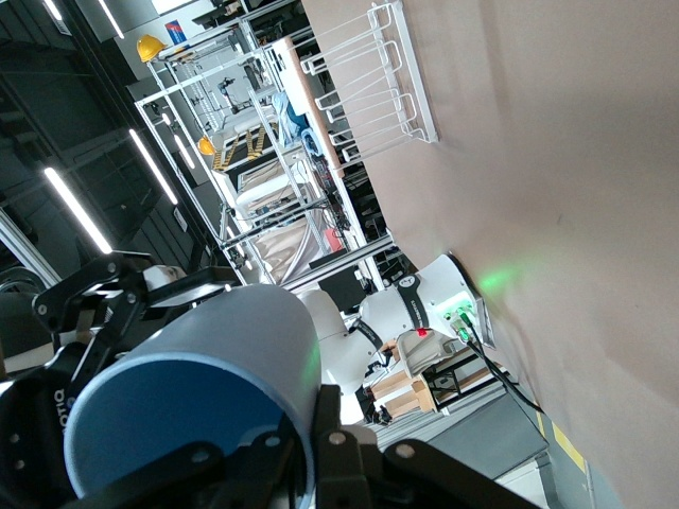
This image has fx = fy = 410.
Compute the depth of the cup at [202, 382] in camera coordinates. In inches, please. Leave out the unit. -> 7.4
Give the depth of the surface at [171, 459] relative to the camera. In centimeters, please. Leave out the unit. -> 10.8
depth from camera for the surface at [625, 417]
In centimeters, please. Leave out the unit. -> 53.3
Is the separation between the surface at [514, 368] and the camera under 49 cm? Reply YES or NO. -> NO
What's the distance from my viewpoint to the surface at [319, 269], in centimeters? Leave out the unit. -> 170.7
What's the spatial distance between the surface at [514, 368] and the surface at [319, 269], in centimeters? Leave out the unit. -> 95.1
